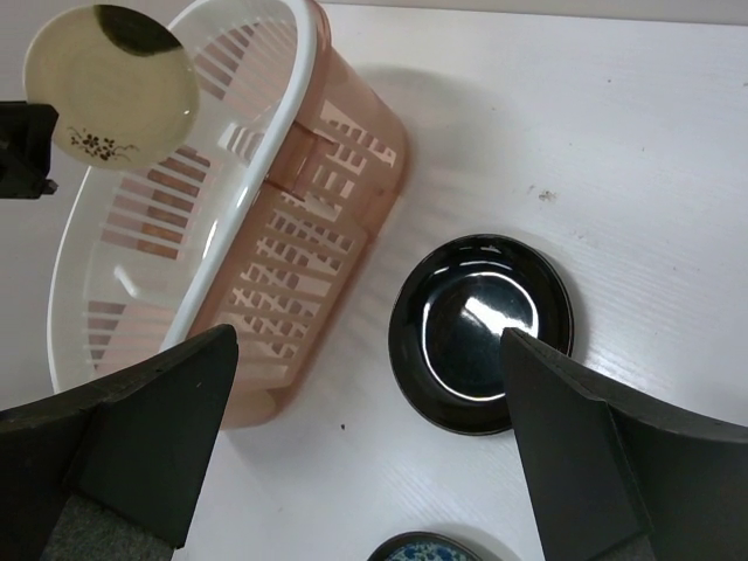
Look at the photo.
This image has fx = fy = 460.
Aligning the TCP with the glossy black plate @ (482, 333) requires a shift to the right.
Relative to the gripper, the plastic dish rack @ (305, 92) is on the left.
In the gripper's forward direction, the gap from the tips to the plastic dish rack @ (305, 92) measures 0.204 m.
